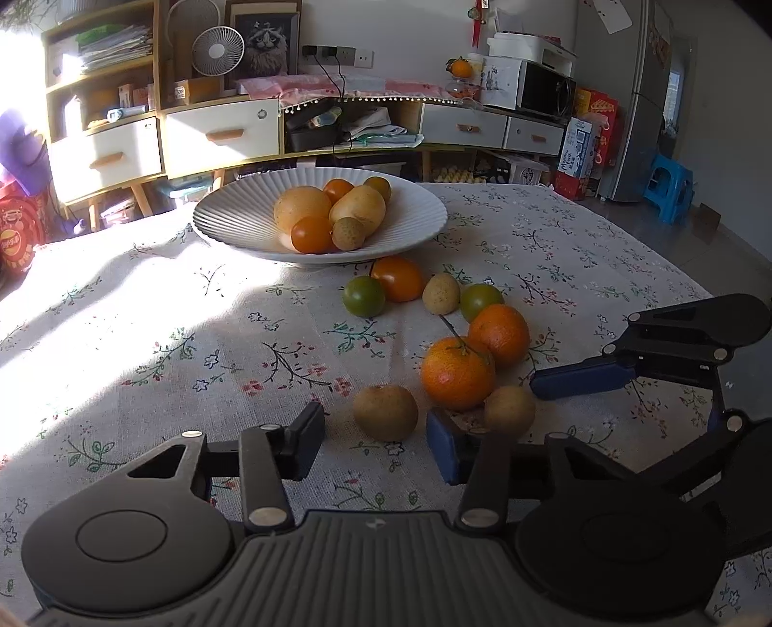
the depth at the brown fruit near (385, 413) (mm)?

Approximately 147 millimeters

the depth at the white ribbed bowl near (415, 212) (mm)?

Approximately 294 millimeters

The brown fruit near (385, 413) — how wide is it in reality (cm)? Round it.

Approximately 3 centimeters

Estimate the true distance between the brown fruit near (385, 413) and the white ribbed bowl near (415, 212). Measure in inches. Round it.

Approximately 8 inches

